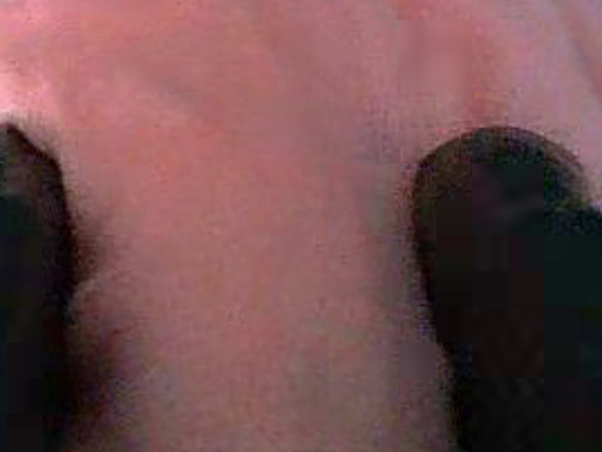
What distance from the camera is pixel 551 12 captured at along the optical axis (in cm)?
12.3

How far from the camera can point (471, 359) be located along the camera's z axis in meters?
0.08

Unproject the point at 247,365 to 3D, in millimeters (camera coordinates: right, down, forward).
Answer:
(-4, 11, 73)

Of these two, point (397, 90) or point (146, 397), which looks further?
point (397, 90)

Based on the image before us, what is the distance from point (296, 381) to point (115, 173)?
25mm

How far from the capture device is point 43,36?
3.58 inches

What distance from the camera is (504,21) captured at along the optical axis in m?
0.12

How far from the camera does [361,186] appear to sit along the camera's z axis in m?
0.09

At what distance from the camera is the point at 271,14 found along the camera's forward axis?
0.328 ft

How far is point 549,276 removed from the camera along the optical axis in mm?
72

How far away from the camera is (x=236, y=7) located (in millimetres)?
98

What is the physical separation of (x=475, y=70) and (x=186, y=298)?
53 millimetres

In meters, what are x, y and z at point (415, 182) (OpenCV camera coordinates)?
(0.011, -0.005, 0.095)

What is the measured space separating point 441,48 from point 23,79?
0.168 feet

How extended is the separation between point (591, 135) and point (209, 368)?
60 mm

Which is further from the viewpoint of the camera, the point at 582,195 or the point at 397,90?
the point at 397,90

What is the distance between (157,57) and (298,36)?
18 mm

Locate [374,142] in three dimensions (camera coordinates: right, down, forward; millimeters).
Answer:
(8, -9, 96)

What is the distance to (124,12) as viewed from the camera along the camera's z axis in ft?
0.31

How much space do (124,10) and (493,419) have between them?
2.13 inches
